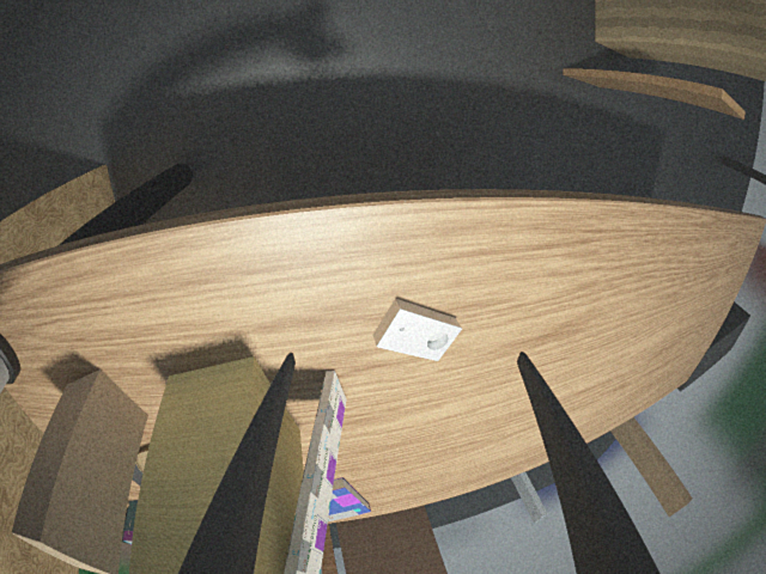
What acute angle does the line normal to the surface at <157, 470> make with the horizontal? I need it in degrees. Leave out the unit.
0
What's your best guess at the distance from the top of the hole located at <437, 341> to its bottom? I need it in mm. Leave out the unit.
12
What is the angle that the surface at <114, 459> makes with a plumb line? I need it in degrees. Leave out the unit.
0
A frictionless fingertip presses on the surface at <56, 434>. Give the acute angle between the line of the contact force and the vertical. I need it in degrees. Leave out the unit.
90
